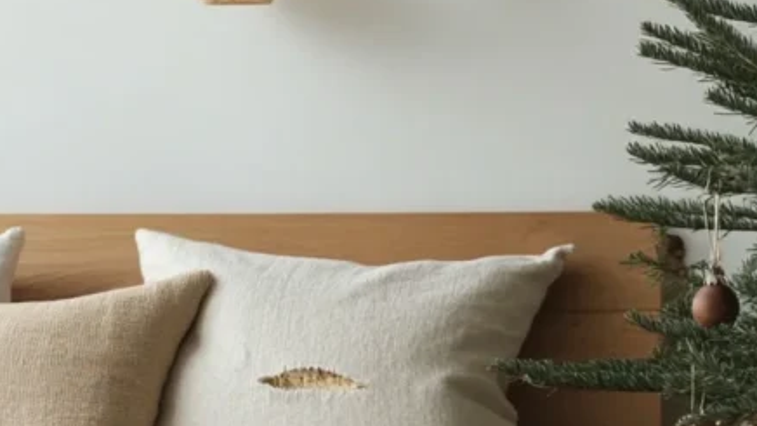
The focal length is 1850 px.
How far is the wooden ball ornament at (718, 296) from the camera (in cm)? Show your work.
Edges: (714, 270), (714, 329)
Actual span ≈ 6.4 cm
Apparent span = 329 - 270 = 59 px
Depth = focal length · actual span / apparent span = 1850 · 6.4 / 59 = 200.7 cm
